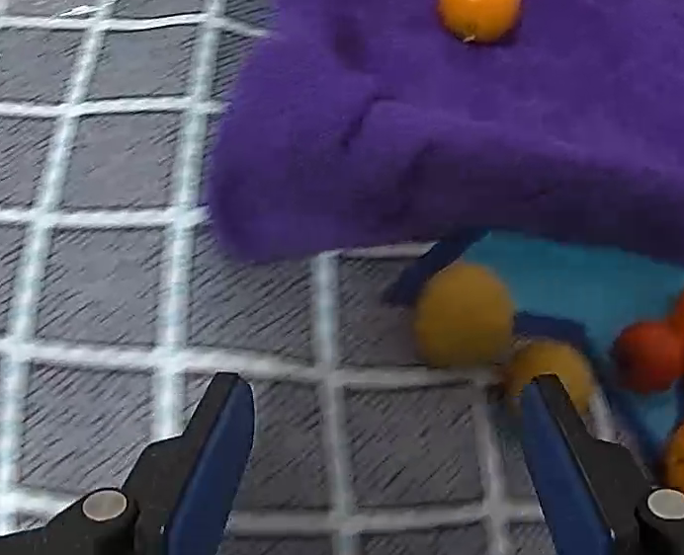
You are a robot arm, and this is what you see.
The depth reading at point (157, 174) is 169 mm.
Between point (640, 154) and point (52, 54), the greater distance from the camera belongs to point (640, 154).
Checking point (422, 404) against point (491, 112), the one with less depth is point (422, 404).
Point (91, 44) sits 187 mm from the camera.
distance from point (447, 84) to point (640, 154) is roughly 83 mm
